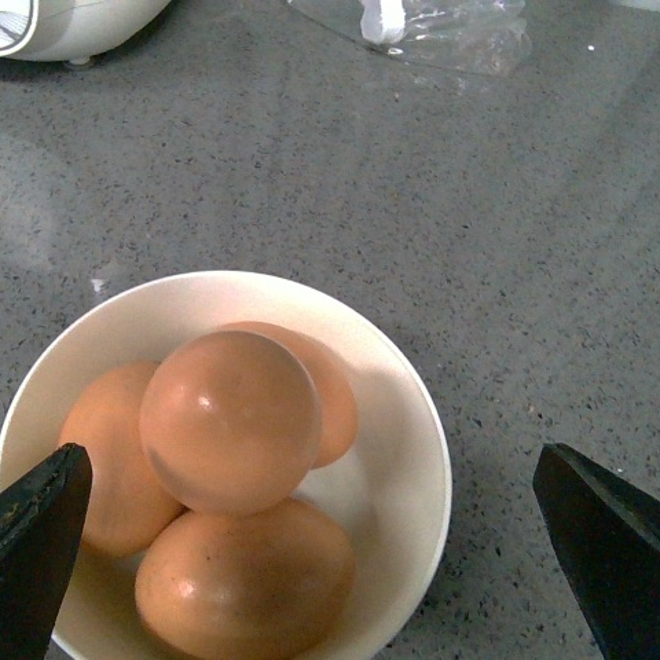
How much does the wrist need to advance for the fingertips to be even with the white appliance (inches)? Round it.
9 inches forward.
Does the hand's line of travel pass the egg at [253, 587] at a distance of 1 inch or less? (yes/no)
no
How far sideways must you move the gripper to be aligned with the white appliance (inches)? Round it.
5 inches left or so.
Would the hand remain short of the bowl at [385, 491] following a 3 inches forward move along its axis? (yes/no)
no
you need to point at the white appliance - up or down in your camera picture?
Up, as the camera sees it.
